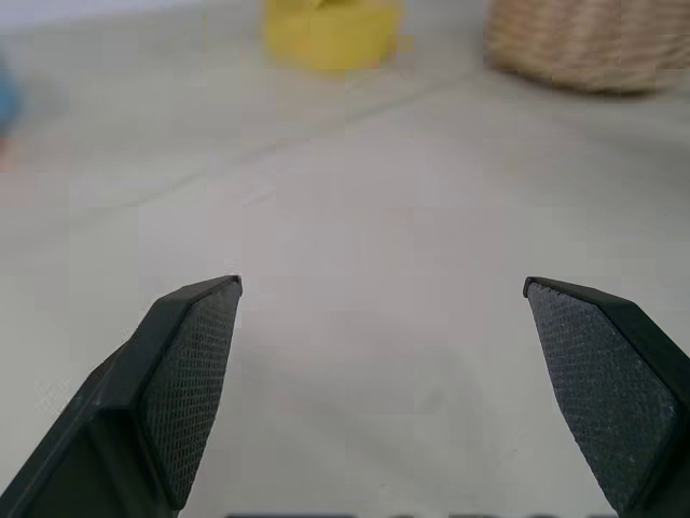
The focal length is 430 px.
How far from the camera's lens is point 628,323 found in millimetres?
70

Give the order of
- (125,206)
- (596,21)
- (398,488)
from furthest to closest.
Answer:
(596,21) > (125,206) > (398,488)

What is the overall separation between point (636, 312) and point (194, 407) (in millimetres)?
79

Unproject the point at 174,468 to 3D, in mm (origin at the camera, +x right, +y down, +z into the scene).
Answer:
(-27, 33, 66)

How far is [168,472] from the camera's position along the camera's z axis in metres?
0.065

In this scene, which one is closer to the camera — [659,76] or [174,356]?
[174,356]

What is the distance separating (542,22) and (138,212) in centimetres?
33.3

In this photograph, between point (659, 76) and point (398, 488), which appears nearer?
point (398, 488)

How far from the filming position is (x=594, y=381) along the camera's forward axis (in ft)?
0.248

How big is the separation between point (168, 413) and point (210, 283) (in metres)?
0.036

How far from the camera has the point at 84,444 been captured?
0.182 ft

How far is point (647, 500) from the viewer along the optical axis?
2.46 inches

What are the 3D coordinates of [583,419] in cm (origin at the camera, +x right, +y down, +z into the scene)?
(4.5, 3.0, 7.9)

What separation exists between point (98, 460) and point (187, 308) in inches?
1.05

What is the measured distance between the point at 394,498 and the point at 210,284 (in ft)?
0.275

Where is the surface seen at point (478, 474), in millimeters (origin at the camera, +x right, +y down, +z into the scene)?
(40, 65, 128)

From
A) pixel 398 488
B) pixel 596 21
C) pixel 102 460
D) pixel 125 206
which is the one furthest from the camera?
pixel 596 21

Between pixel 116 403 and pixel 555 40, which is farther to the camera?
pixel 555 40

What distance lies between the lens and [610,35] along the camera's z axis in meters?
0.326

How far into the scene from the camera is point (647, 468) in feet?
0.203

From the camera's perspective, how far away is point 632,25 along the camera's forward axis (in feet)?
1.061

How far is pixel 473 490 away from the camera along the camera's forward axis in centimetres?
12.6
